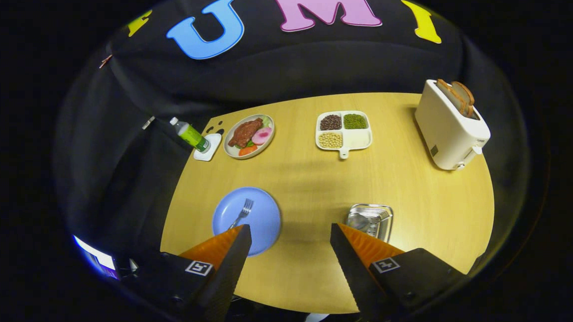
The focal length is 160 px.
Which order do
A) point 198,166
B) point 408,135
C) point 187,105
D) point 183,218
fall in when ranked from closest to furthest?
point 408,135
point 183,218
point 198,166
point 187,105

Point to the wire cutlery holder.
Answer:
[371,220]

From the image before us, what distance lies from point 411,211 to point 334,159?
247 millimetres

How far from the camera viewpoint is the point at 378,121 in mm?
434

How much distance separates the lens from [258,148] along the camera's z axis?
489 millimetres

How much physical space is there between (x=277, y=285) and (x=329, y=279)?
4.72 inches

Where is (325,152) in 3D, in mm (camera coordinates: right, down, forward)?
(105, -27, 432)

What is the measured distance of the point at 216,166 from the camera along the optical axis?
55.0 cm

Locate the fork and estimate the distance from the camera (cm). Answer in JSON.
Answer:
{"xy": [242, 212], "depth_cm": 39.6}

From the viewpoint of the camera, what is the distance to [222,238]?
0.111 metres

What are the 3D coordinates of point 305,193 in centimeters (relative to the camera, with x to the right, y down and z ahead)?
(4.5, 9.0, 38.1)

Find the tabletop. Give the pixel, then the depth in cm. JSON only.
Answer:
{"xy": [317, 178], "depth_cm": 39.4}

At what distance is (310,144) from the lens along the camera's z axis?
46.6 centimetres

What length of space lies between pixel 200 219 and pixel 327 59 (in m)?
0.758

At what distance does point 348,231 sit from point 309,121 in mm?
465

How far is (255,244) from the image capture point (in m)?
0.335

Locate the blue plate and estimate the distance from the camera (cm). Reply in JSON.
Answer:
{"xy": [262, 217], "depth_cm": 37.3}

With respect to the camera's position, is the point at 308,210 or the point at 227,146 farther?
the point at 227,146

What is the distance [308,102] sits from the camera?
598mm

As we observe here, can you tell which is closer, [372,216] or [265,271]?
[372,216]

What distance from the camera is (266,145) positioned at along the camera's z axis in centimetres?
50.5
